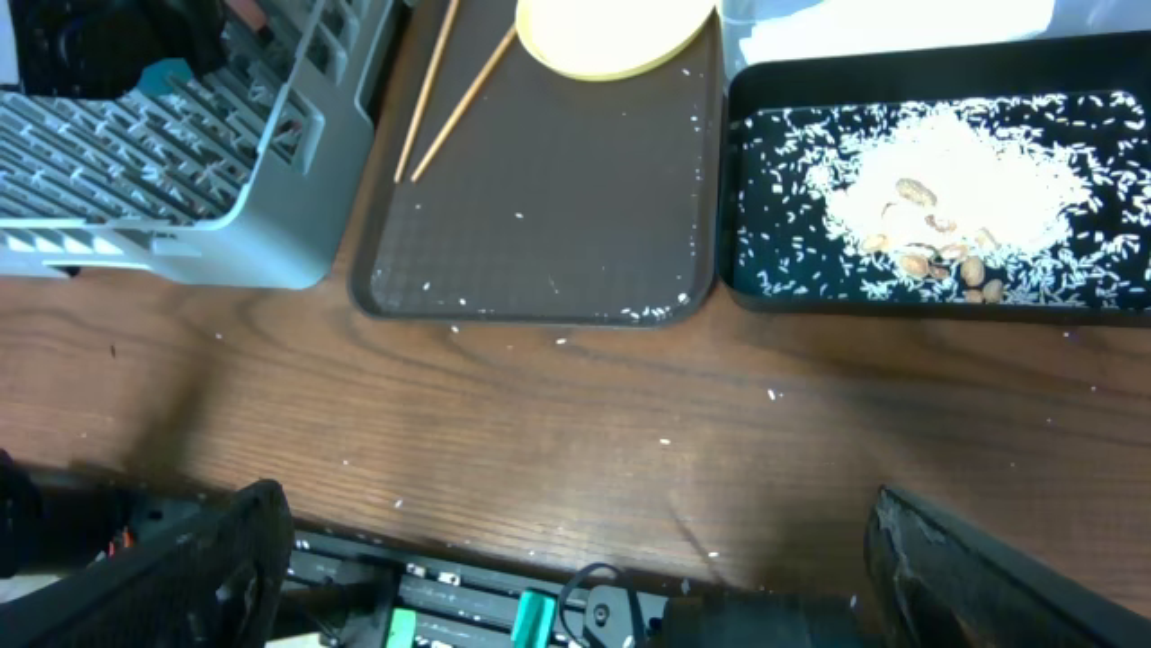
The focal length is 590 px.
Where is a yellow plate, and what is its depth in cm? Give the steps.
Position in the image: (597, 38)
Endpoints: (520, 40), (691, 40)
Apparent size = 691 - 520 = 171 px
Real size ~ 15.3 cm
Depth = focal length * real size / apparent size = 590 * 15.3 / 171 = 52.8 cm
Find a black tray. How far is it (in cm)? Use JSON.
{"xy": [840, 92], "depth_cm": 42.1}
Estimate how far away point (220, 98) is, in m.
0.524
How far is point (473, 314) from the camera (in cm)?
45.3
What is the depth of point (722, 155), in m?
0.425
